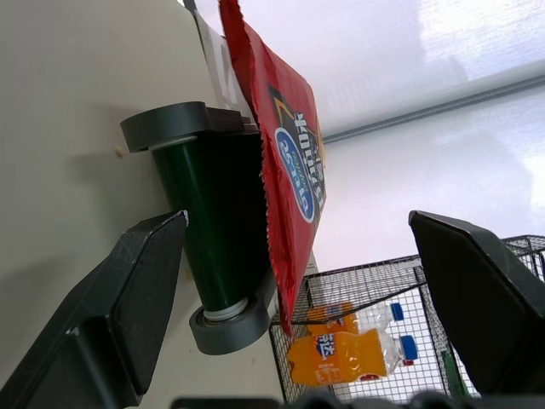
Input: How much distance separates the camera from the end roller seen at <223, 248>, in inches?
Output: Around 6.5 in
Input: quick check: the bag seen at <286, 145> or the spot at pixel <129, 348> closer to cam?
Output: The spot at pixel <129, 348>
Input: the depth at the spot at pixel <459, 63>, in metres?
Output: Around 0.837 m
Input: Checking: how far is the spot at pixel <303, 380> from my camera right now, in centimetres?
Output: Around 42.0 cm
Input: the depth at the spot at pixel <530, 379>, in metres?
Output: Around 0.062 m
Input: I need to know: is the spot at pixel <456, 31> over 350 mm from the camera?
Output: Yep
